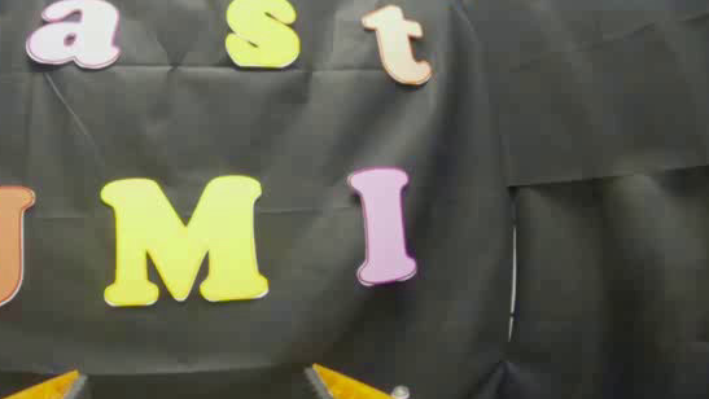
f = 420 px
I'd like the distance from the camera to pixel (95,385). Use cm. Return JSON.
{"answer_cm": 64.8}
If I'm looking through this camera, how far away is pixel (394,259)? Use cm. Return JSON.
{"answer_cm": 102.1}
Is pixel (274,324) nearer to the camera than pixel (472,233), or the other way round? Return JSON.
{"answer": "pixel (274,324)"}
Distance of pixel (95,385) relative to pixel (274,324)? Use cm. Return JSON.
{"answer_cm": 41.9}
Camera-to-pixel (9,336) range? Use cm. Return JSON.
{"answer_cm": 57.6}
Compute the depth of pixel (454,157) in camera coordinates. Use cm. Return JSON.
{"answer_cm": 112.5}
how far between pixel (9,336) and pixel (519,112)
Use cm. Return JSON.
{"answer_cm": 142.1}
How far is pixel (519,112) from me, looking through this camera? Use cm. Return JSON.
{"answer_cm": 112.2}
